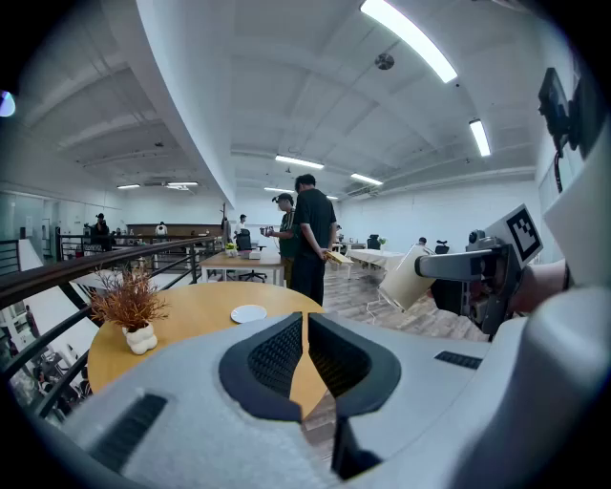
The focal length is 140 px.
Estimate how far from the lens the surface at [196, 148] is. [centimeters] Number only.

133.3

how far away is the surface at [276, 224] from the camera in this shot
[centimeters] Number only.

670.2

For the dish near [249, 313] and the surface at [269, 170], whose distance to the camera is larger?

surface at [269, 170]

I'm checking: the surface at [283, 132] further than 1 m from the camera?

Yes.

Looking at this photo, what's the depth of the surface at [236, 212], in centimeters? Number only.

615.5

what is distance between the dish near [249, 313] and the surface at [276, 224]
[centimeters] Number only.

635.7

